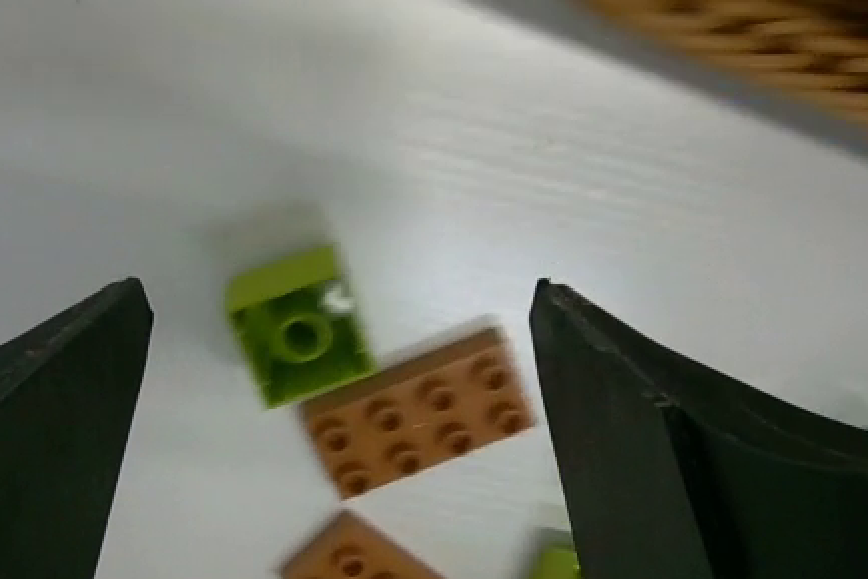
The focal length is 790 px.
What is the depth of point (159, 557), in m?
0.242
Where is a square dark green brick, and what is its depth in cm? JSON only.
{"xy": [291, 309], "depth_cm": 20.0}
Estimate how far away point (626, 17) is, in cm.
14.5
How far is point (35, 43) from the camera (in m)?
0.191
